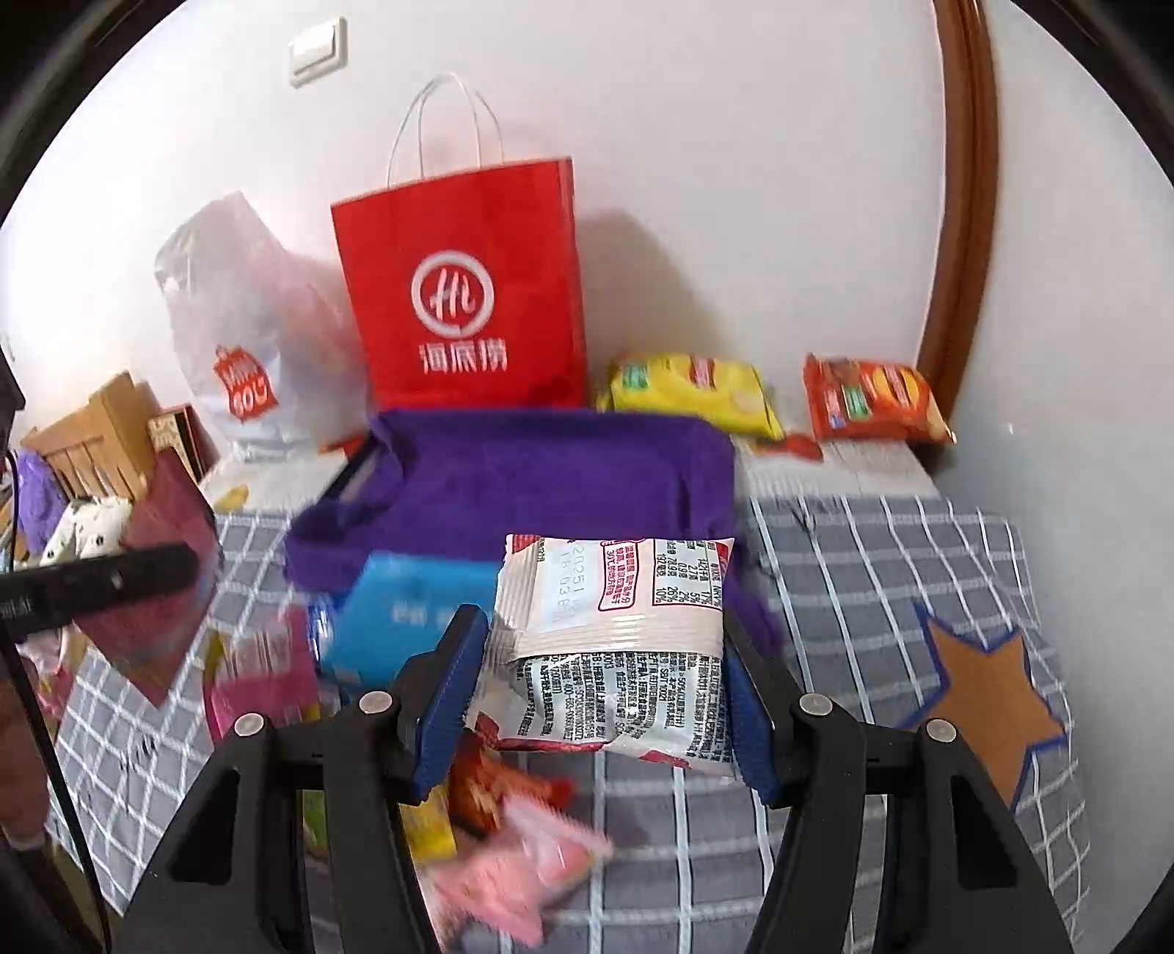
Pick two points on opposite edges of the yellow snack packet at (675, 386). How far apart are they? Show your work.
Physical size ~ 17.1 cm
Edges: (609, 375), (768, 403)
Size in pixels = sqrt((768 - 609)**2 + (403 - 375)**2) = 161 px
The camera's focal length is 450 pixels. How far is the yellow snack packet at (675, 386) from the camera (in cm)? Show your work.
Distance from the camera = focal length * physical size / size in pixels = 450 * 17.1 / 161 = 47.8 cm
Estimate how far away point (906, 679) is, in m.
0.230
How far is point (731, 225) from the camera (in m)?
0.430
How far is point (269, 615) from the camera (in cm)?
28.7
